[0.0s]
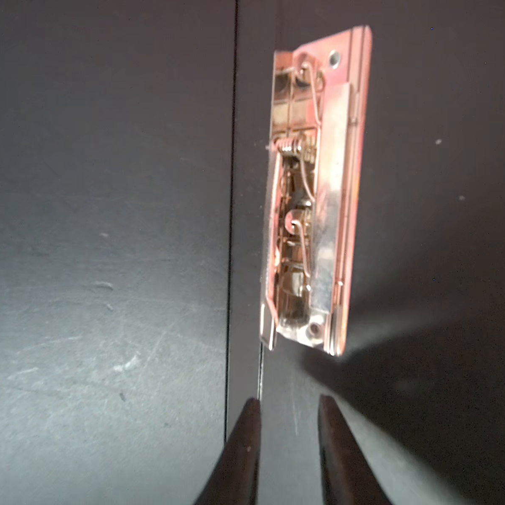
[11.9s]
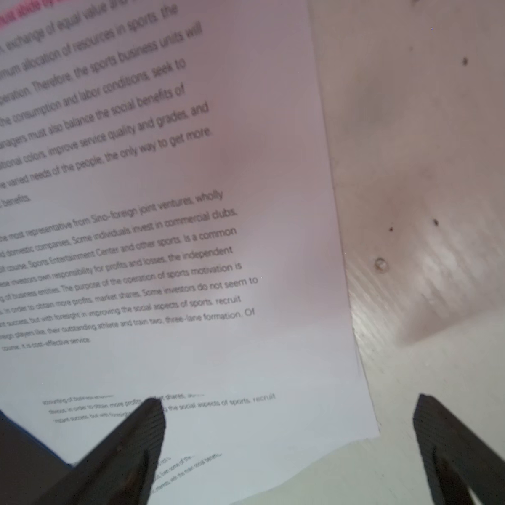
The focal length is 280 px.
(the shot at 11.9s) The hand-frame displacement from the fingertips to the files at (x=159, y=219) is 1.9 inches left, 1.9 inches up and 1.7 inches forward.
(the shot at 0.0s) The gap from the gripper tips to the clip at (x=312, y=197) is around 2.7 inches.
